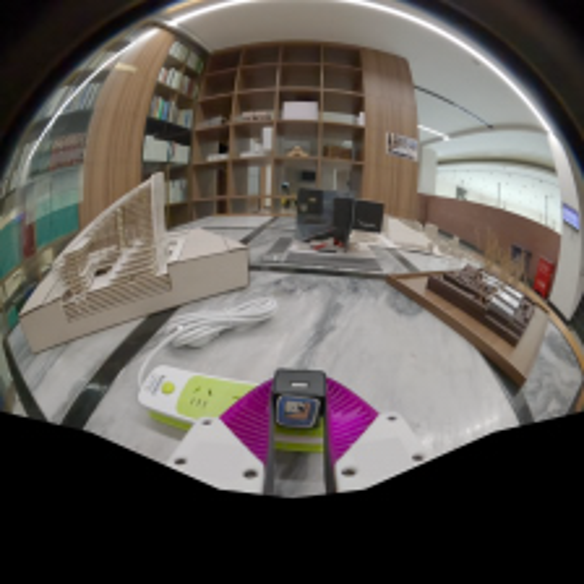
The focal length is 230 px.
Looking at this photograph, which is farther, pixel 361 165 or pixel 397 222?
pixel 361 165

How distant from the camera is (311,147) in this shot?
9.851 feet

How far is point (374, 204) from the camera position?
2.051 ft

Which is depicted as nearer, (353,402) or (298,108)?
(353,402)

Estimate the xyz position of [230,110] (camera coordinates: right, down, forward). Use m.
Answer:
(-0.941, -2.751, 2.538)

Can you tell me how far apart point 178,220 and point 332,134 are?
7.782ft

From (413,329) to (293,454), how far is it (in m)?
0.292

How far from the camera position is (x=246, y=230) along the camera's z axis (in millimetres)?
1073

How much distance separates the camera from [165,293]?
37.0 cm

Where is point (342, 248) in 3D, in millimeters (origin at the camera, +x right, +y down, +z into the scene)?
(173, -146, 763)

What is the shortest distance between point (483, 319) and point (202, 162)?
3.104 m

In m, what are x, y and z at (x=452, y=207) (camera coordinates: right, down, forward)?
(4.496, -2.368, 4.895)

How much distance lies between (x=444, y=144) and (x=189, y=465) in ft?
26.869

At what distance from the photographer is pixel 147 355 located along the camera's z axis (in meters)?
0.266

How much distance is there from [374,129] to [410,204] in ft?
3.446

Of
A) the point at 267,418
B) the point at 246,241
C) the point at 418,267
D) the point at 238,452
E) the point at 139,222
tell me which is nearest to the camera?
the point at 238,452

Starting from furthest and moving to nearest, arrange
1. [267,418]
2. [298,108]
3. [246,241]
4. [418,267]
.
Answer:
[298,108]
[246,241]
[418,267]
[267,418]

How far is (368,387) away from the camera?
9.64 inches

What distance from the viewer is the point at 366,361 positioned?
288 millimetres

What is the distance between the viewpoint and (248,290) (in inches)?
18.50

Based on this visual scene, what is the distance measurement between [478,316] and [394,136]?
2.720 m

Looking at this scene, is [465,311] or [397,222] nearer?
[465,311]

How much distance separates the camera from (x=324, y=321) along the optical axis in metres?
0.376
